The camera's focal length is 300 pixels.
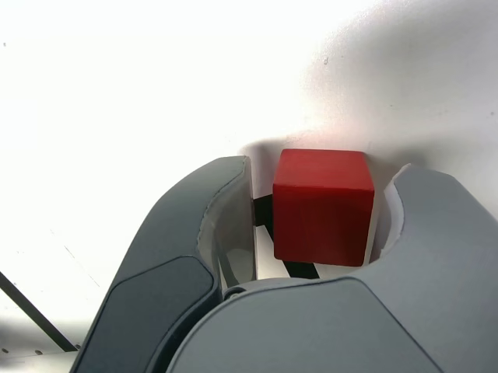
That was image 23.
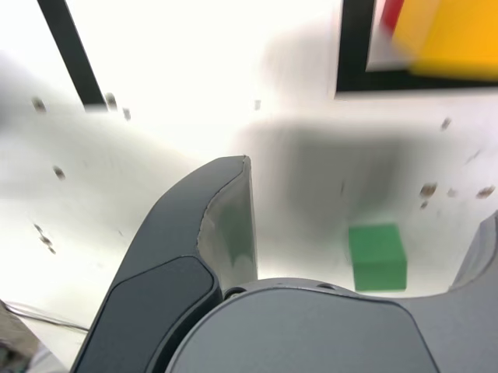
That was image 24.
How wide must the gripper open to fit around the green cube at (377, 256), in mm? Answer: 40 mm
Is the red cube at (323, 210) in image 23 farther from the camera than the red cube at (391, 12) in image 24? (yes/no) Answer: No
